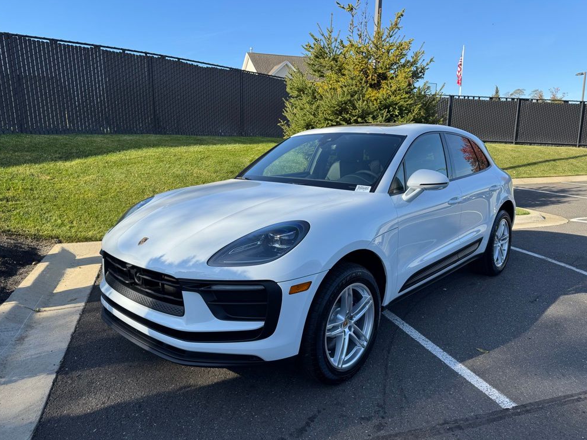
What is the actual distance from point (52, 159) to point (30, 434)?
283 inches

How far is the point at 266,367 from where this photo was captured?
2.48m

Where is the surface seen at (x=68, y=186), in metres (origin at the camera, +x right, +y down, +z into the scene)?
(-3.78, -0.57, 7.29)

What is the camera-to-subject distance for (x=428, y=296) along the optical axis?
4.41 metres

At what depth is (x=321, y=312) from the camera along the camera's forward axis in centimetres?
255

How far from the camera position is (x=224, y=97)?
14340mm

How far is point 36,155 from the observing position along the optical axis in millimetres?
8392

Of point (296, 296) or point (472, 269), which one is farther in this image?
point (472, 269)

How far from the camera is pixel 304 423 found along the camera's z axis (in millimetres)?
2464

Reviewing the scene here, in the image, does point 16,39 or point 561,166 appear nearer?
point 16,39

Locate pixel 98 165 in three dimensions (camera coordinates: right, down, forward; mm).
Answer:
(-3793, -1057, 8415)

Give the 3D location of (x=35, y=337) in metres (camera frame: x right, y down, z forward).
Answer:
(-2.03, 0.93, 3.41)

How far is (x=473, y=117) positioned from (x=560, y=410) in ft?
70.2

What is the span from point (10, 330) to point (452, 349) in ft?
11.3

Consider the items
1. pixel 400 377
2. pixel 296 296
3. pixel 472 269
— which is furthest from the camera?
pixel 472 269

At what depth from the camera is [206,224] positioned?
2750 millimetres

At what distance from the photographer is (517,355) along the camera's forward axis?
3.26 meters

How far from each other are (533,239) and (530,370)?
446cm

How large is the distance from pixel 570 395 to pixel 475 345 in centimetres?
74

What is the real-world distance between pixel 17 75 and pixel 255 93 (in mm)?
7470

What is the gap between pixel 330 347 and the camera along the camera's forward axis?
9.29ft

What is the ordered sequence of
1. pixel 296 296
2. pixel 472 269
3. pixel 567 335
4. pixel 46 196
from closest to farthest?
pixel 296 296 → pixel 567 335 → pixel 472 269 → pixel 46 196

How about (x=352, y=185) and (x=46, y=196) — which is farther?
(x=46, y=196)
